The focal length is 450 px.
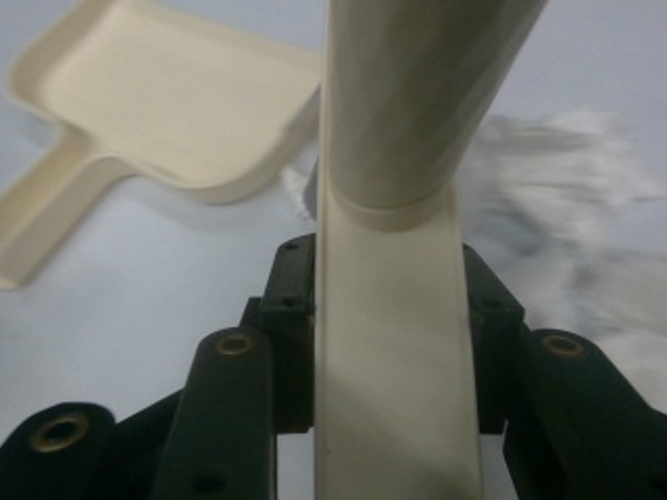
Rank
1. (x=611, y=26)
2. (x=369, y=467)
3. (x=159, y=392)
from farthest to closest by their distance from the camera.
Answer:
1. (x=611, y=26)
2. (x=159, y=392)
3. (x=369, y=467)

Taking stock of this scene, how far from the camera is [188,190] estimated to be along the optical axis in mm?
192

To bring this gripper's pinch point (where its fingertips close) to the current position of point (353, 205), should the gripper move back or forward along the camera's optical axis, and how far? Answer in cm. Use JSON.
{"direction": "back", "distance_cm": 2.6}

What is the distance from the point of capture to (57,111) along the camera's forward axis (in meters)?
0.24

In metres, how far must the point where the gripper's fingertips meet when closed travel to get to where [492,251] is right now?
0.08

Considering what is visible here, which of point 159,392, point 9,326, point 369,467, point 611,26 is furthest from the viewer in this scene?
point 611,26

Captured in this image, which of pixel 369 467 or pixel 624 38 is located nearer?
pixel 369 467

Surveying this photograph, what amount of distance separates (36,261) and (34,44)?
135mm

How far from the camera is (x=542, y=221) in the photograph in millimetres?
175

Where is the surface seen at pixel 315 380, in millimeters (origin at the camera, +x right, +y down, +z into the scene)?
(-3, 22, 77)

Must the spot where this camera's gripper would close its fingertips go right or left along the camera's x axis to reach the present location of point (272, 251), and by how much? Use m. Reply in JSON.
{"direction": "left", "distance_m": 0.033}

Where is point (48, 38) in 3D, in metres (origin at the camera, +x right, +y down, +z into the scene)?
(-0.162, -0.120, 0.253)

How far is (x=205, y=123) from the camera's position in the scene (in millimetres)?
222

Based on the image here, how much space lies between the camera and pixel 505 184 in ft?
0.61

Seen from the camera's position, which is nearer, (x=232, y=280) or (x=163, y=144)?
(x=232, y=280)

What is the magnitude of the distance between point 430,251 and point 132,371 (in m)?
0.14

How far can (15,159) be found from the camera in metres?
0.24

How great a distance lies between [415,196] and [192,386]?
48 mm

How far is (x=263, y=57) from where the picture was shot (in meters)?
0.23

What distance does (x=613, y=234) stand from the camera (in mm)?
169

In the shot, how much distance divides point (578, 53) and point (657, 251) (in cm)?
10.2

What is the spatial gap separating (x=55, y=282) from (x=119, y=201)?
0.150 ft

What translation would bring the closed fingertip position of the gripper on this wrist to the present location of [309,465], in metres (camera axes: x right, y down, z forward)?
(-0.015, 0.062, 0.031)

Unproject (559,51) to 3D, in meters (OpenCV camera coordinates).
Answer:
(0.105, -0.093, 0.211)

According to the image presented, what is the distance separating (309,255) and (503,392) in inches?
1.86

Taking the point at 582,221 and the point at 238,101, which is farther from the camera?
the point at 238,101

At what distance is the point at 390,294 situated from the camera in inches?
3.23
